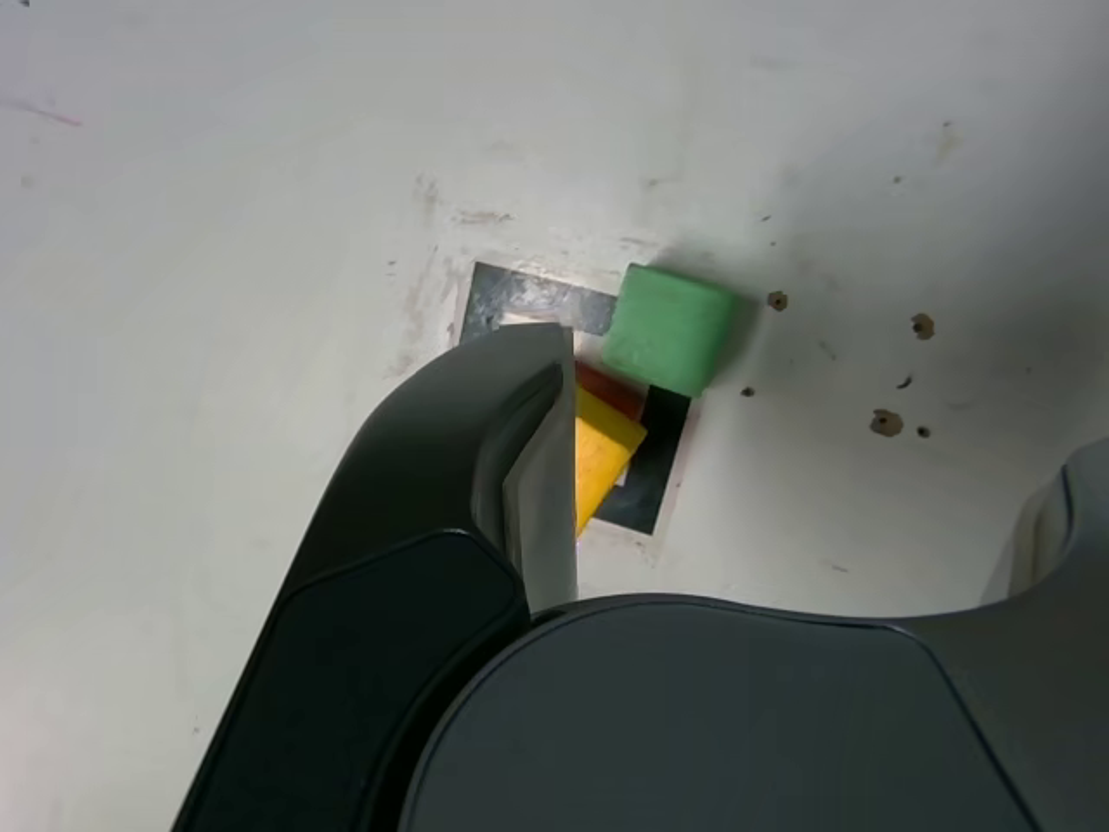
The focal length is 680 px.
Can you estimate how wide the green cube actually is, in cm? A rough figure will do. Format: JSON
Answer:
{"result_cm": 4}
